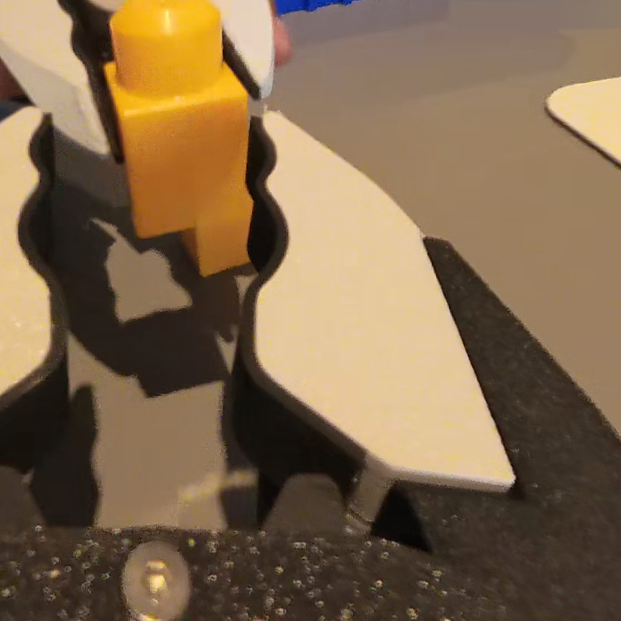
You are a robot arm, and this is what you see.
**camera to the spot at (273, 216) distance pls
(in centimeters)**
About 9.9 cm from the camera.

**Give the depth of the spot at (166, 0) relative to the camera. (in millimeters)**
Maybe 124 mm.

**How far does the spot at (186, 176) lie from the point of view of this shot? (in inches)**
It's about 5.6 in away.

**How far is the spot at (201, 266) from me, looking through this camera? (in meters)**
Roughly 0.168 m.

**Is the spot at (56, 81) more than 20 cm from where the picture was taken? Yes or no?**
no

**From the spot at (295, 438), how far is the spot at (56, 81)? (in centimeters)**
roughly 11.7 cm

